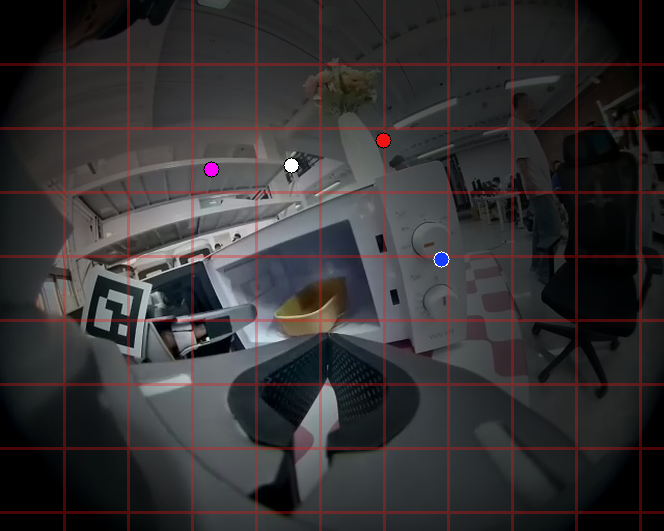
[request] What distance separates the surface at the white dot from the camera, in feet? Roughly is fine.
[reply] 5ft
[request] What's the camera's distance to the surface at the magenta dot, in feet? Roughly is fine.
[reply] 3ft
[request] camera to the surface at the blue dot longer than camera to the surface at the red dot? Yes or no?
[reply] no
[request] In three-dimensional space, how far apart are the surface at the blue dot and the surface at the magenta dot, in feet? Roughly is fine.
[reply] 5ft
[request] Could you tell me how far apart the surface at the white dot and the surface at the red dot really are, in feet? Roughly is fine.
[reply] 11ft
